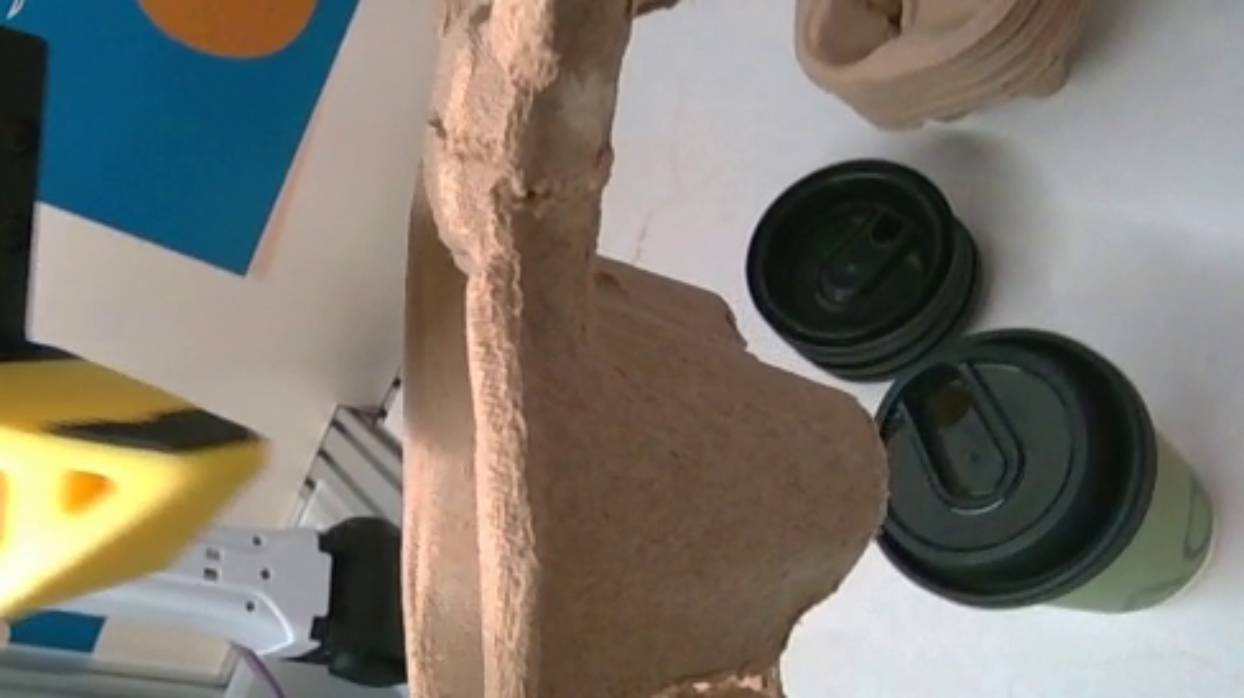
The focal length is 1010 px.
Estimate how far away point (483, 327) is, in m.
0.08
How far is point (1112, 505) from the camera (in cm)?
28.3
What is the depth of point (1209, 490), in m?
0.36
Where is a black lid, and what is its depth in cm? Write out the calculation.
Position in the image: (860, 271)
Opposite edges: (773, 327), (949, 210)
Size in pixels = sqrt((949 - 773)^2 + (327 - 210)^2) = 211 px
Actual size ≈ 8.6 cm
Distance from the camera = focal length * actual size / size in pixels = 1010 * 8.6 / 211 = 41.2 cm
